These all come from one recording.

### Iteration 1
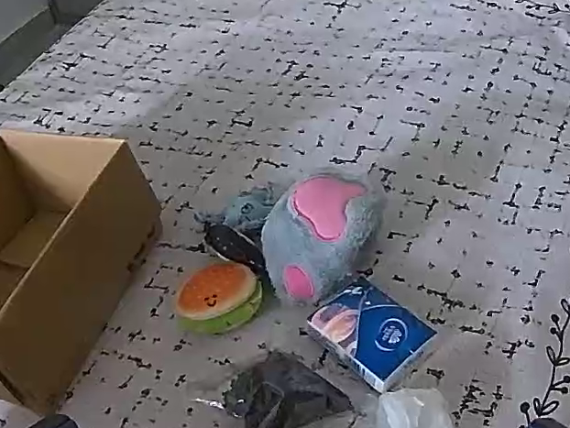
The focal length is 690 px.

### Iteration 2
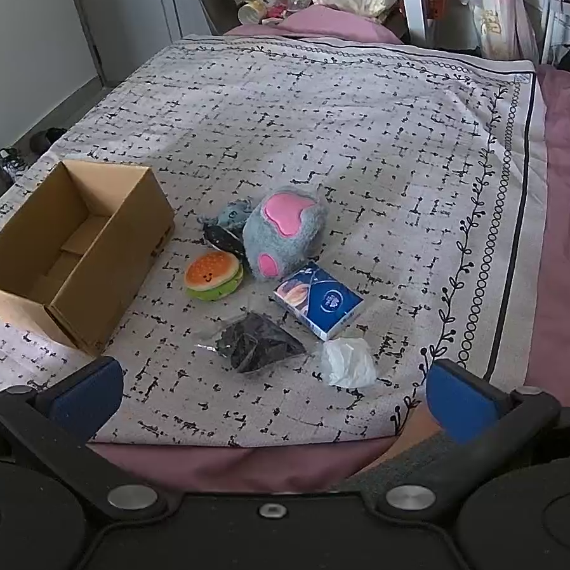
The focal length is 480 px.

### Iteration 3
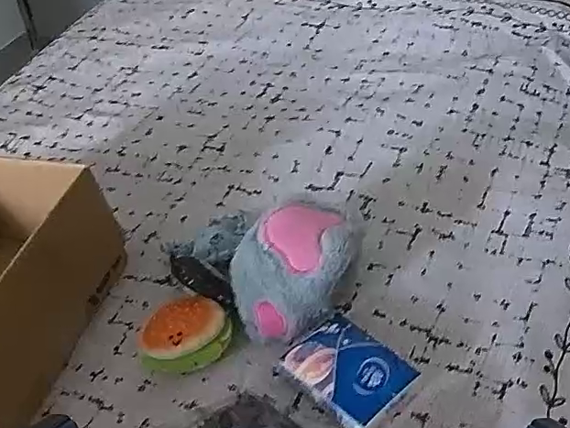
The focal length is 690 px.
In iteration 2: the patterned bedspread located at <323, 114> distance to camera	694 mm
